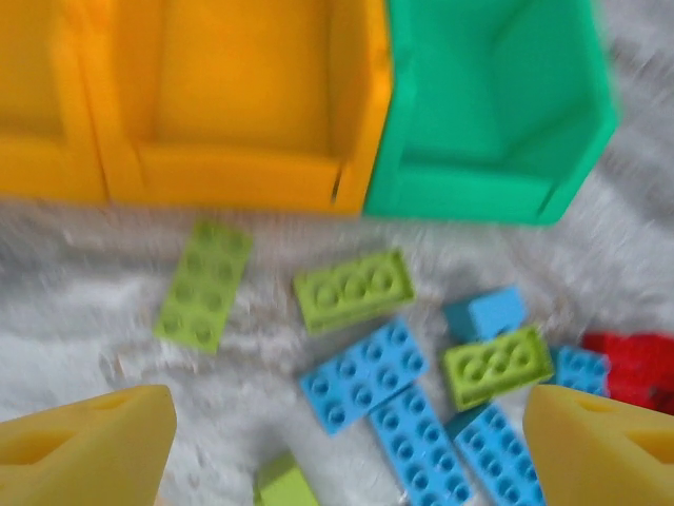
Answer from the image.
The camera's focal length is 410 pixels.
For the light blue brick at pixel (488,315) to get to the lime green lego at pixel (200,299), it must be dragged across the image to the left.
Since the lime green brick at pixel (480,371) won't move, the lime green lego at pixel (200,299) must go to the right in the image to meet it.
